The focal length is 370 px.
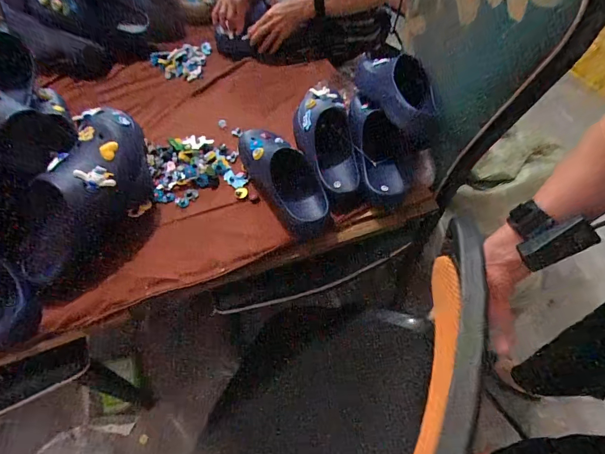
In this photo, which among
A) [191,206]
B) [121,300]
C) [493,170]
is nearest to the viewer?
[121,300]

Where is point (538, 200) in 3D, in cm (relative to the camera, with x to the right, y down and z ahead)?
(27.0, -3.1, 42.7)

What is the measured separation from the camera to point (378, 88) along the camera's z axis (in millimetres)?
721

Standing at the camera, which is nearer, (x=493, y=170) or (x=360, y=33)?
(x=493, y=170)

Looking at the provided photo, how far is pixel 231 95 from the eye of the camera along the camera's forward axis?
3.038 feet

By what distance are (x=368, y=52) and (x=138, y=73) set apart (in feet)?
2.471

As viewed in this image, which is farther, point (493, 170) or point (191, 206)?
point (493, 170)

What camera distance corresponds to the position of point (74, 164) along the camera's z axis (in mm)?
590

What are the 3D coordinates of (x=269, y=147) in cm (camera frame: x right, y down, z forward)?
(-6.2, -14.7, 69.1)

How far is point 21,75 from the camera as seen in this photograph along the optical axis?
724 millimetres

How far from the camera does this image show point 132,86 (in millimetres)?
774

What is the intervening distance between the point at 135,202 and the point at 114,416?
0.682 metres

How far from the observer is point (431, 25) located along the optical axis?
0.680 meters

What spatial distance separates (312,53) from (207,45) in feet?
1.008

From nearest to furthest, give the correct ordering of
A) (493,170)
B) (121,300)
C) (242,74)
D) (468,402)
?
(468,402), (121,300), (242,74), (493,170)

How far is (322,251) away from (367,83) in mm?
332

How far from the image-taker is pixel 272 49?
1004 millimetres

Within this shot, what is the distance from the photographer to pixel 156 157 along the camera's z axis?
74.1 cm

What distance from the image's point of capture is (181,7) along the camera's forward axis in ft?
3.339

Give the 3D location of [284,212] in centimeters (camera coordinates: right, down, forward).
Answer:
(-3.2, -2.4, 64.0)

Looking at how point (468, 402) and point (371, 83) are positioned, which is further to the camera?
point (371, 83)

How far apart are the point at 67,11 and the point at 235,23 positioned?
1.302 feet

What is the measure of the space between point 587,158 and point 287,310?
579 mm
